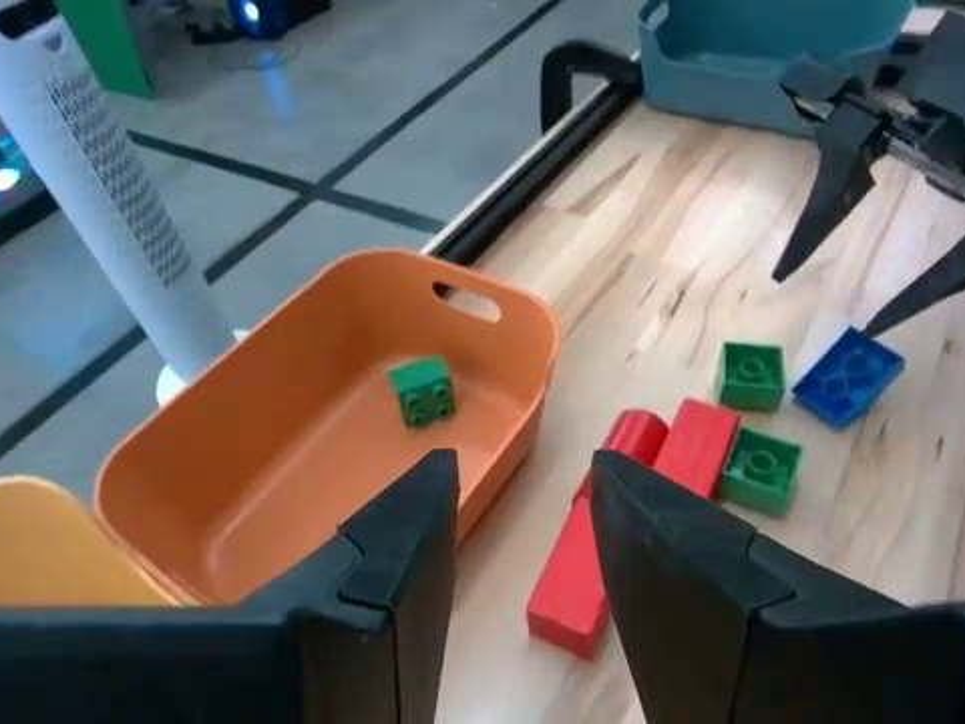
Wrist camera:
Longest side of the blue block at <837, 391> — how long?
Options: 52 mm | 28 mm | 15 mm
52 mm
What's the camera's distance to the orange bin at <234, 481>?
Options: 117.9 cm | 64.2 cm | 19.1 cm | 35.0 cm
35.0 cm
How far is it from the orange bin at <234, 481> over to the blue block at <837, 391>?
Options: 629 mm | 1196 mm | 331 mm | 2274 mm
331 mm
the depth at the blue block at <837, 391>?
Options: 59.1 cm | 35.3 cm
35.3 cm
